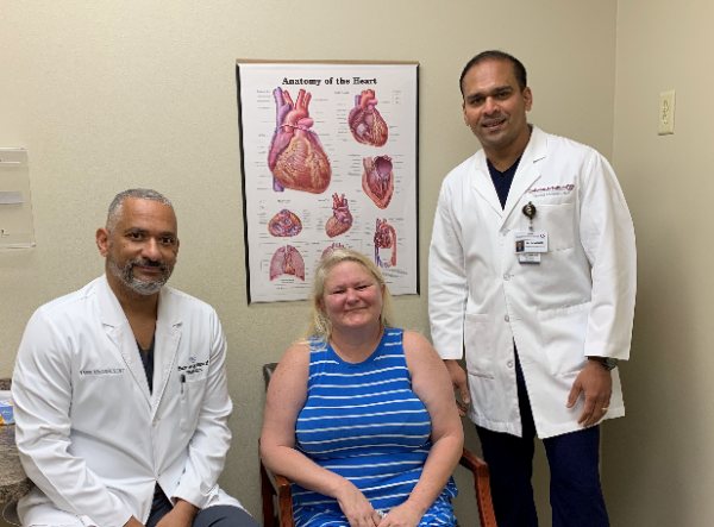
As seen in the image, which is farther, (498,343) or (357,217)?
(357,217)

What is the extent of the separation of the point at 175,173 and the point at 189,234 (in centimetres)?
23

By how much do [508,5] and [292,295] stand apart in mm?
1391

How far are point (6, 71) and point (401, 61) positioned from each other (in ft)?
4.48

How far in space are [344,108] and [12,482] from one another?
1.58m

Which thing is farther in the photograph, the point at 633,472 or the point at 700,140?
the point at 633,472

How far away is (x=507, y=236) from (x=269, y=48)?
3.55ft

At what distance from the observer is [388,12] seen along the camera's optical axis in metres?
2.31

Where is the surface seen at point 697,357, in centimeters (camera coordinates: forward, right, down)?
(209, 115, 32)

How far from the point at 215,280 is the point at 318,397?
716 mm

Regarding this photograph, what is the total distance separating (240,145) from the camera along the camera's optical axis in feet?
7.43

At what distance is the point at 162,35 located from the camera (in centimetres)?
216

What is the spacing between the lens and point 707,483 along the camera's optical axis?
2068mm

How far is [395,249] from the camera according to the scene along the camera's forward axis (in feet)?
7.98

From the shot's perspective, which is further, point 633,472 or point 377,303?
point 633,472

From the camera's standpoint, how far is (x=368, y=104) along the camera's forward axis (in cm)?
233

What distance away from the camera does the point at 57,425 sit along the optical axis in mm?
1638

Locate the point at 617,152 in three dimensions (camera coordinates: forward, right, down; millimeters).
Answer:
(2516, 1051, -447)

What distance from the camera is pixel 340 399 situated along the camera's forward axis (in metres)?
1.82

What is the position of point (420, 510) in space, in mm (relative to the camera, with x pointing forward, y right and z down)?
(1688, 173, 671)

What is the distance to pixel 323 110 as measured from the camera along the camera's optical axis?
2309mm
